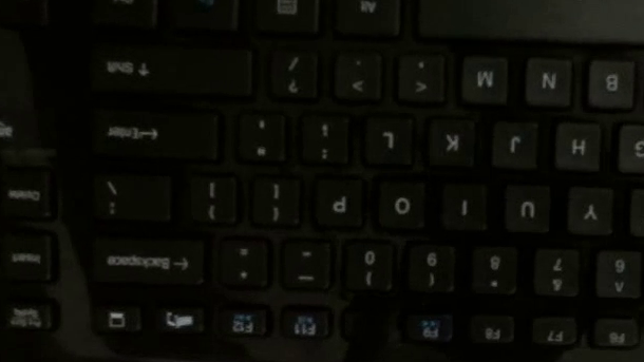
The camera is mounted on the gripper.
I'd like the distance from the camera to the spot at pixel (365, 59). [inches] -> It's 9.3 inches away.
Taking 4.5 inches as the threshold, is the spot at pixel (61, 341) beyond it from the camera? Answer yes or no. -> yes
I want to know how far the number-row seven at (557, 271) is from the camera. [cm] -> Its depth is about 22.5 centimeters.
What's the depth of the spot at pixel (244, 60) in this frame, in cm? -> 24.2 centimeters.
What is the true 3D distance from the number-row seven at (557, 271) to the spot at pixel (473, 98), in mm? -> The distance is about 58 millimeters.
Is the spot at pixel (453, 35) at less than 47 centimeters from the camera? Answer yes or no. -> yes
